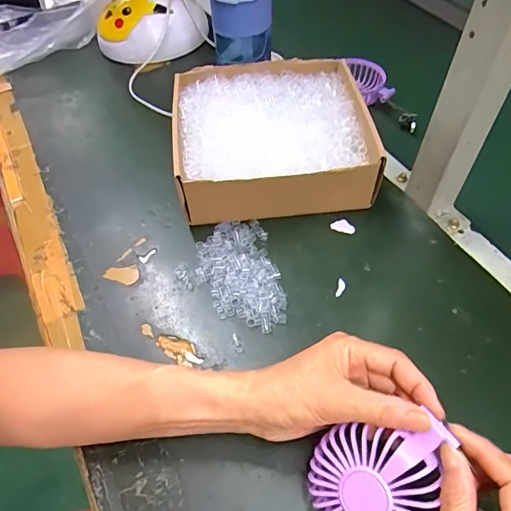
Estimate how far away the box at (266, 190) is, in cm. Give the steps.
Opposite edges: (172, 152), (385, 152)
Real span ≈ 25.2 cm
Apparent span = 385 - 172 = 213 px
Focal length ≈ 450 px
Depth = focal length * real span / apparent span = 450 * 25.2 / 213 = 53.2 cm
